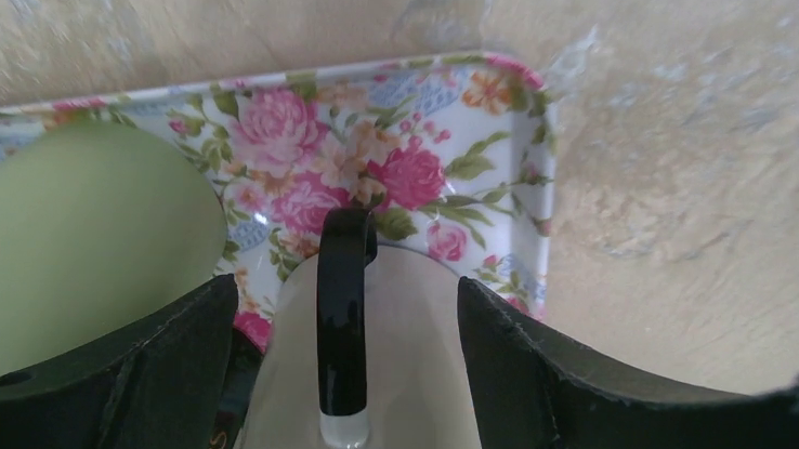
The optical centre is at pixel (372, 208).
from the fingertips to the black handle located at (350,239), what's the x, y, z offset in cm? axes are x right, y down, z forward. (0.2, -1.6, -2.6)
